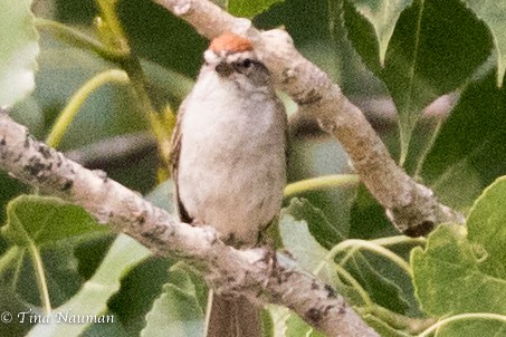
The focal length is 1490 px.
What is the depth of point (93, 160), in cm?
79.1
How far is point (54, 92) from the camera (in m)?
0.786
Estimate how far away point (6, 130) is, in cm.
45.7
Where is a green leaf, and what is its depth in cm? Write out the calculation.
Location: (305, 247)
Edge pixels: (282, 211), (334, 283)
Span in pixels = √((334 - 282)² + (283 - 211)²) = 89 px
Physical span ≈ 3.6 cm
Depth = focal length · physical span / span in pixels = 1490 · 3.6 / 89 = 60.3 cm
